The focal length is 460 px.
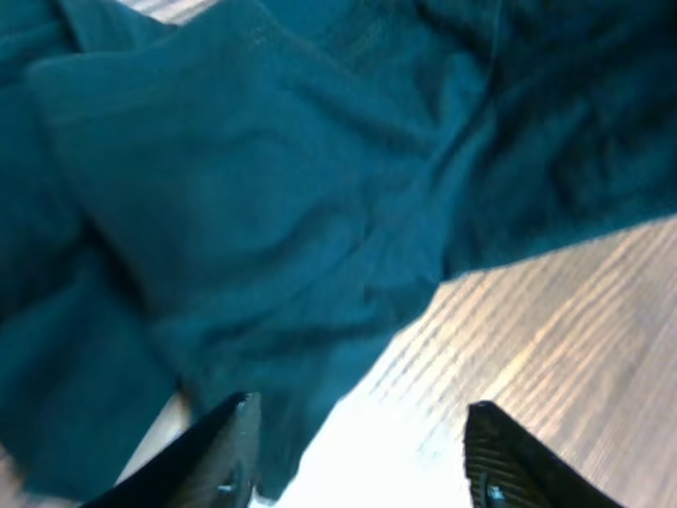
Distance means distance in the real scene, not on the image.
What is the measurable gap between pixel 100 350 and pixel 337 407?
0.093 metres

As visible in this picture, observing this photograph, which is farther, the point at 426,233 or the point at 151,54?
the point at 426,233

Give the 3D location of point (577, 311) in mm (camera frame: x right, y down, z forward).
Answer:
(142, 34, 263)

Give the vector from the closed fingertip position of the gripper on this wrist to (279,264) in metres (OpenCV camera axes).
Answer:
(-0.026, -0.030, 0.075)

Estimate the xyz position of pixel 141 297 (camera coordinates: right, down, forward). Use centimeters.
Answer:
(-6.5, 1.4, 15.7)

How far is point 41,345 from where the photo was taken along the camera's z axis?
14.8cm

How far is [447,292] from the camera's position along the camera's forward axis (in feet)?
0.722

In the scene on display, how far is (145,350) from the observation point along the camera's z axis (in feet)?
0.526

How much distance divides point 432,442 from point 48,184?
187 millimetres

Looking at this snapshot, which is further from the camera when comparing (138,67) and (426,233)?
(426,233)

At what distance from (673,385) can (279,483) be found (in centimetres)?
28.9

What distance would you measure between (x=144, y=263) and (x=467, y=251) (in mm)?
130

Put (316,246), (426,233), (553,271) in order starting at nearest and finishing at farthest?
(316,246) < (426,233) < (553,271)

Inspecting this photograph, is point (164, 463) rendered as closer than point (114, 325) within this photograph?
Yes

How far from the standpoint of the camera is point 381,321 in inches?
7.67

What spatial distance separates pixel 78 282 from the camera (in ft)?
0.497

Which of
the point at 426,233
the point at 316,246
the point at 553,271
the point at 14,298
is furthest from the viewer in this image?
the point at 553,271

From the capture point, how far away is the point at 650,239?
0.298 metres

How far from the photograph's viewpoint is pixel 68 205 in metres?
0.149

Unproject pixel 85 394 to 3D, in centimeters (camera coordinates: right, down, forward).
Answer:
(-8.2, 4.6, 15.3)

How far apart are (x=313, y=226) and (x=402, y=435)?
0.345 ft

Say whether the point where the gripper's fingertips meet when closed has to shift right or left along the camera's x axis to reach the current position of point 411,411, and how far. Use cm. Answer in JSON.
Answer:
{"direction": "right", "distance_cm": 2.9}

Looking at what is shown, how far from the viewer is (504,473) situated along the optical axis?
0.231 feet

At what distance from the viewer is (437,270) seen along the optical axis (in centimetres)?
20.7

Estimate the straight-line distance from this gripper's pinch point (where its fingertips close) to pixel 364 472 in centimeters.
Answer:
12.0

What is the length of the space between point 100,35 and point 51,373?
0.108 m

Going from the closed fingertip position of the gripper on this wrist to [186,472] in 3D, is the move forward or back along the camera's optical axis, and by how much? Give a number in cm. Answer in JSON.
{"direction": "back", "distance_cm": 3.2}
